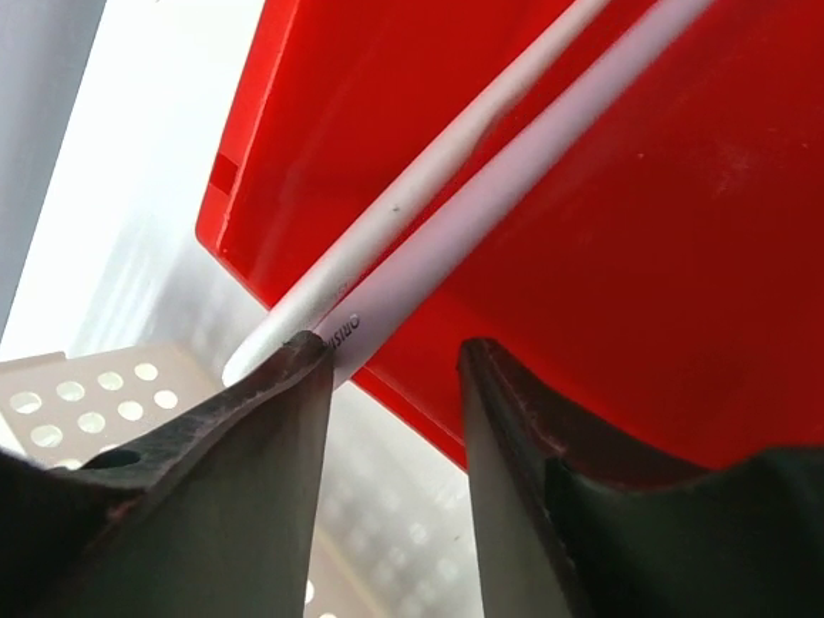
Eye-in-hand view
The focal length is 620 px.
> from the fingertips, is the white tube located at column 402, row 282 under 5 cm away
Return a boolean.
true
